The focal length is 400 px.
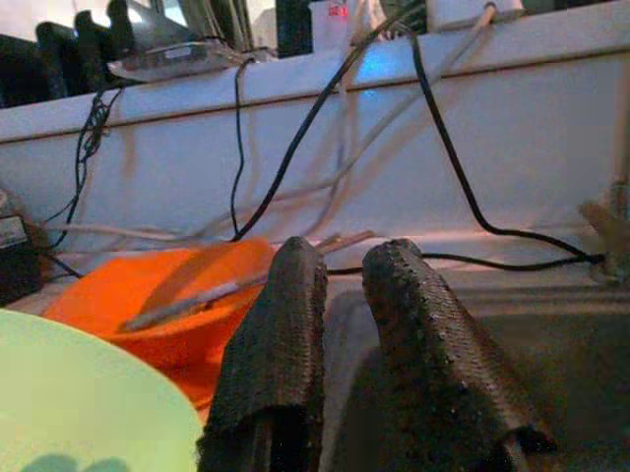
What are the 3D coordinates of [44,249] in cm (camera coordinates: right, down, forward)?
(-35.4, 2.8, 51.7)

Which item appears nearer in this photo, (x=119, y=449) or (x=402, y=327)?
(x=402, y=327)

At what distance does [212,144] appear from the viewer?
1.431ft

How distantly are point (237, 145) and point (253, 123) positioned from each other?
29 millimetres

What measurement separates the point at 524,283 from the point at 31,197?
23.72 inches

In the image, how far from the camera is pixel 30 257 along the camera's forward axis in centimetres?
50.1

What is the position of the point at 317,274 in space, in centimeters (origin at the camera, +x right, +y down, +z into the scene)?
(0.1, 1.1, 9.0)

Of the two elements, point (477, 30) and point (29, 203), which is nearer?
point (477, 30)

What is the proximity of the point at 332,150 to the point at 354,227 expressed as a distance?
0.088 meters

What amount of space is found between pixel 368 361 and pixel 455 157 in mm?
174

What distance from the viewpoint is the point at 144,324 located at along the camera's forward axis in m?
0.319

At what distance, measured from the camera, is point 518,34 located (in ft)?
1.087

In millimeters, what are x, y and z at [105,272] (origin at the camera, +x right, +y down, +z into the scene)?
(-191, 41, 362)

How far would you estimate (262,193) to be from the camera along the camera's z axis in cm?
43.6

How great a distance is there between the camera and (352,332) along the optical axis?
0.324m

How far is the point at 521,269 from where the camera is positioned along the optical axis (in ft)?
1.260

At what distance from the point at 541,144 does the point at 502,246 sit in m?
0.103

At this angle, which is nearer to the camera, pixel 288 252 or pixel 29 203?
pixel 288 252

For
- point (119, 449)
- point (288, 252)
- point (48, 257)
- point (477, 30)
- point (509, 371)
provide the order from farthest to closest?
point (48, 257), point (477, 30), point (119, 449), point (288, 252), point (509, 371)

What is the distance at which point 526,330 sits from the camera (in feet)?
1.060

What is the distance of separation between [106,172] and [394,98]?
13.83 inches

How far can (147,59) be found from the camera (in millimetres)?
383

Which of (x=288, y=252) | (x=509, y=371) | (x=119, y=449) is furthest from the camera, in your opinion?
(x=119, y=449)
